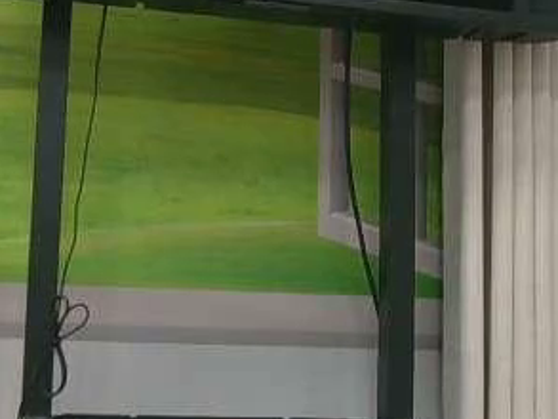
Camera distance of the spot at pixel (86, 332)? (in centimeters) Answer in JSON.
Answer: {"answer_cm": 85.2}
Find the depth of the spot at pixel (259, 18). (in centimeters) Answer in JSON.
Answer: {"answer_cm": 82.6}
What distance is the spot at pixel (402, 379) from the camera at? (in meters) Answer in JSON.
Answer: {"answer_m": 0.863}
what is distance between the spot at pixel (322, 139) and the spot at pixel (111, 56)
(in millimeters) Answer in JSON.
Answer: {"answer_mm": 323}
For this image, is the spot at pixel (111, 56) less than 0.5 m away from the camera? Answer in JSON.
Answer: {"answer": false}
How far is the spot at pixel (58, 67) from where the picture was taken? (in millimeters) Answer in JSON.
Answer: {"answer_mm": 792}
